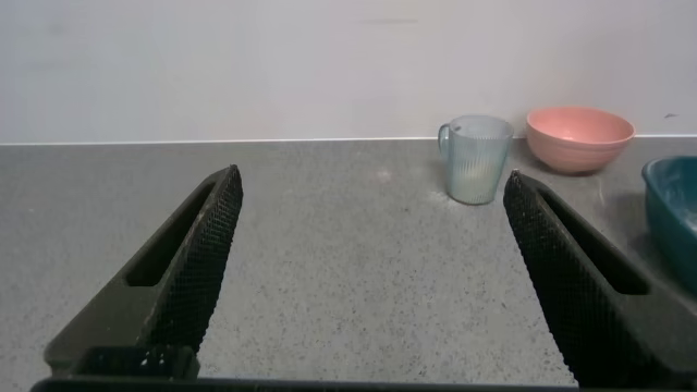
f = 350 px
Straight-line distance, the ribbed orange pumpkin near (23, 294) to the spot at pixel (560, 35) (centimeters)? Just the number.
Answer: no ribbed orange pumpkin in view
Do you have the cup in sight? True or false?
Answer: true
